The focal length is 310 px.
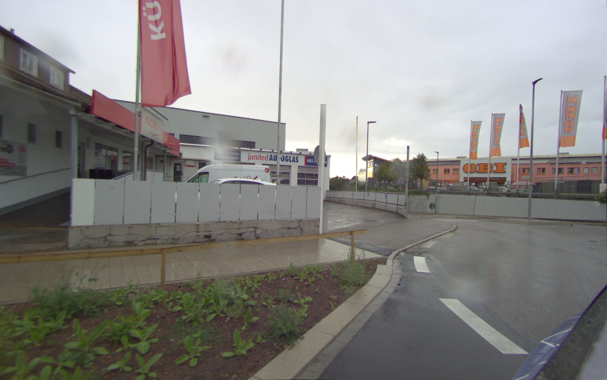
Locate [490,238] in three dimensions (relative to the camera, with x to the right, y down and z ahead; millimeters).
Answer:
(6467, 1698, 10604)

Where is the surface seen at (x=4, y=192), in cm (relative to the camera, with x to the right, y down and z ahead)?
(-878, 16, 934)

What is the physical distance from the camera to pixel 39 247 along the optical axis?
236 inches

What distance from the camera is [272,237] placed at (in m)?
8.46

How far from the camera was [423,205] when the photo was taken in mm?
46426

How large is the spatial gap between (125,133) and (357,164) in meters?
18.8

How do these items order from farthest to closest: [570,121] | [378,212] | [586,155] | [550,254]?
1. [586,155]
2. [570,121]
3. [378,212]
4. [550,254]

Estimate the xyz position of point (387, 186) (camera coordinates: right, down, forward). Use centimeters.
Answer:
(1952, 1, 6965)

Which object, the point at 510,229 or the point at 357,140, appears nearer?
the point at 510,229

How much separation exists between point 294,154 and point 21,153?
2419cm

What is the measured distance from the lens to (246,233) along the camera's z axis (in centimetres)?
807

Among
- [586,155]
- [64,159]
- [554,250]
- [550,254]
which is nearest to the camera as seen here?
[550,254]

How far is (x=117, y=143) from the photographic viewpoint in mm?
19610

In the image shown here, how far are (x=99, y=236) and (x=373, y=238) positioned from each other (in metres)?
7.11

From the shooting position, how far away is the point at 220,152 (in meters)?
29.7

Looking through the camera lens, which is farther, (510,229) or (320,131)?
(510,229)

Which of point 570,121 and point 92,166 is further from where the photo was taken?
point 570,121

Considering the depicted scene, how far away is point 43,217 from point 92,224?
4143 mm

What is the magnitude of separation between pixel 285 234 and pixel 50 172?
928 centimetres

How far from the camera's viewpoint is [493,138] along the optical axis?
34042mm

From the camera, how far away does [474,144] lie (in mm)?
37101

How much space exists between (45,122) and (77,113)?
13.3ft

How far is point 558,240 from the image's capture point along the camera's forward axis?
412 inches
